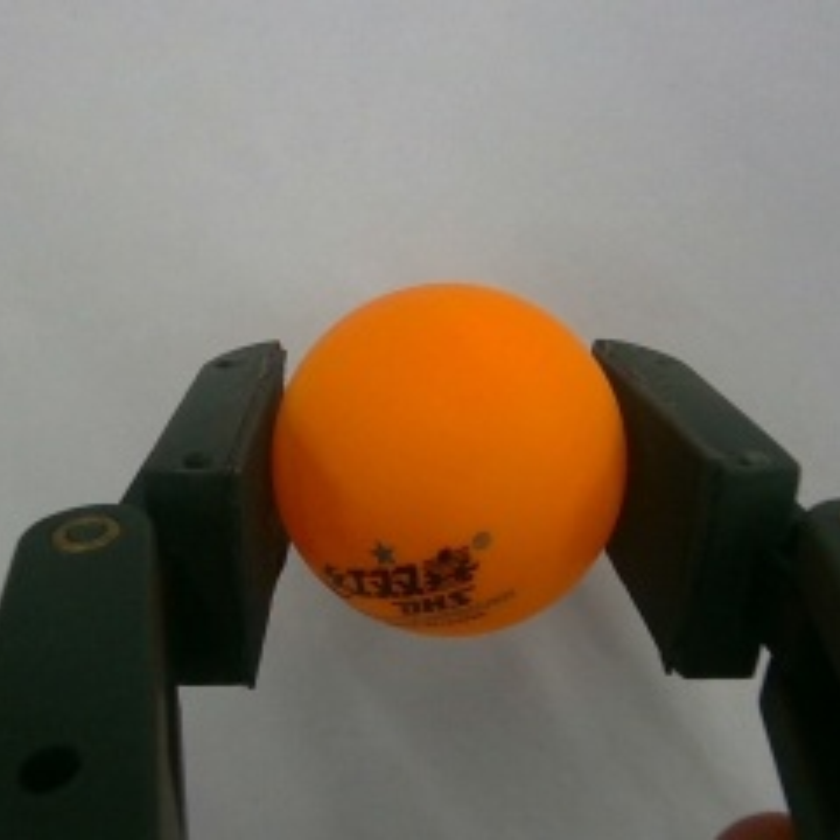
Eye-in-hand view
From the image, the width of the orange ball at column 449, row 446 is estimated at 42 mm.
